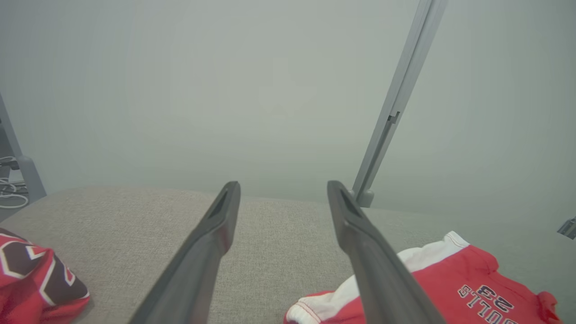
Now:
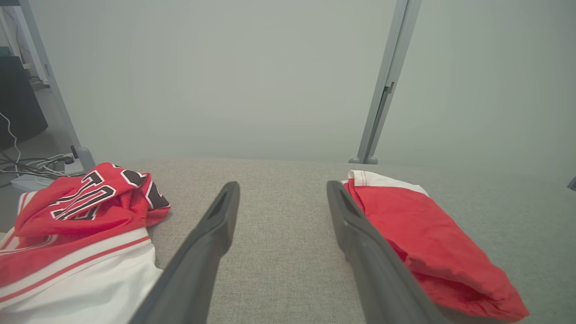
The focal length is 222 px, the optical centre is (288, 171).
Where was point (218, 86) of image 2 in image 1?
[197, 99]
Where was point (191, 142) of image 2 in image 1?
[159, 161]
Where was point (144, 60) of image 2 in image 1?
[108, 59]
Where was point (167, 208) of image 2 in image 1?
[82, 300]
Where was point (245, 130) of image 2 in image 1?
[226, 152]
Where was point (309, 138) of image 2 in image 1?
[300, 167]
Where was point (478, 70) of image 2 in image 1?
[486, 108]
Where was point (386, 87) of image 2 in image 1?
[390, 116]
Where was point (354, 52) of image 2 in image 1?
[359, 77]
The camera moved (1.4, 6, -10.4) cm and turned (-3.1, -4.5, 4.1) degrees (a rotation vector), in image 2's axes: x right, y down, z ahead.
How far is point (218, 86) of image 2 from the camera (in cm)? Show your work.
Same point in image 1: (197, 99)
Lens distortion: small
With the camera's turn undone = (197, 99) rotated by (3.1, 4.5, -4.1) degrees = (210, 94)
Disparity in x = 210 - 218 = -8 px, too small to triangulate
Estimated depth ≈ 65.7 cm
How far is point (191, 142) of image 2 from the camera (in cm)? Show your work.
Same point in image 1: (159, 161)
Lens distortion: small
With the camera's turn undone = (159, 161) rotated by (3.1, 4.5, -4.1) degrees = (180, 158)
Disparity in y = 158 - 142 = 16 px
Pixels from centre = 158 - 171 = -13 px
Depth = (focal length · move down - pixels from centre · move ahead) / disparity = (222 · 6 - (-13) · (-10.4)) / 16 = (1332 - 135.2) / 16 = 1196.8 / 16 = 74.8 cm
